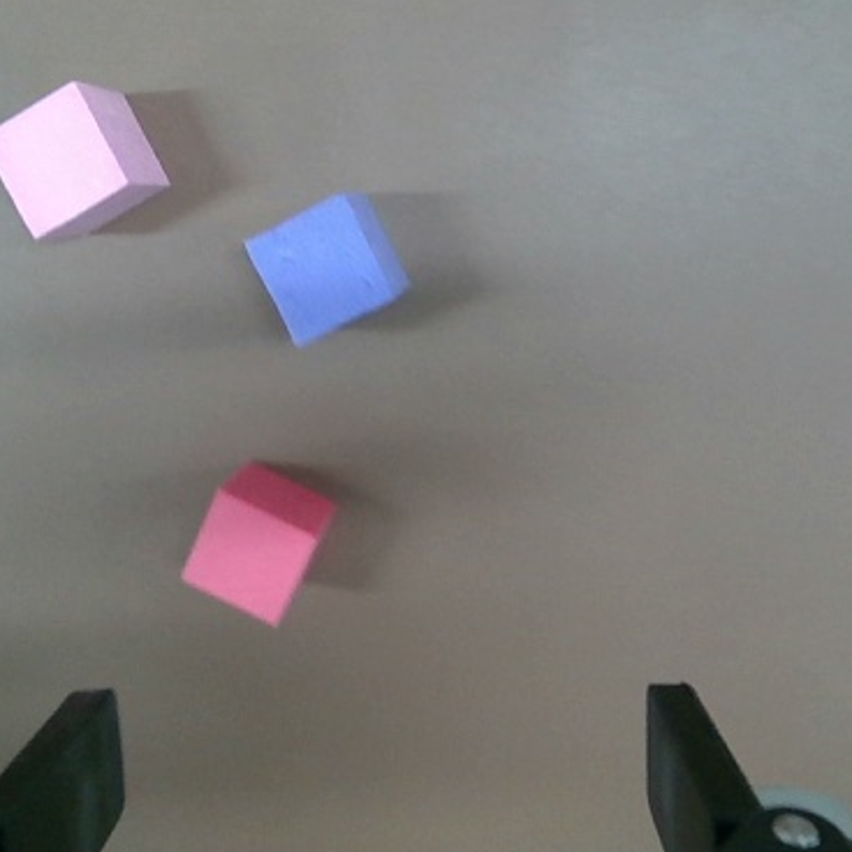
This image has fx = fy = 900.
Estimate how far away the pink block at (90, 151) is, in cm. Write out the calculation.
True size: about 7.9 cm
Endpoints: (9, 196), (137, 126)
Apparent size = sqrt((137 - 9)^2 + (196 - 126)^2) = 146 px
Depth = focal length * true size / apparent size = 900 * 7.9 / 146 = 48.7 cm
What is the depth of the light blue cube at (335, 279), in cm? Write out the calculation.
True size: about 6.0 cm
Endpoints: (302, 211), (354, 317)
Apparent size = sqrt((354 - 302)^2 + (317 - 211)^2) = 118 px
Depth = focal length * true size / apparent size = 900 * 6.0 / 118 = 45.8 cm
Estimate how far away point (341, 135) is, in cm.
51.0
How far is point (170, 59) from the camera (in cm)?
51.2
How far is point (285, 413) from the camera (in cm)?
54.2
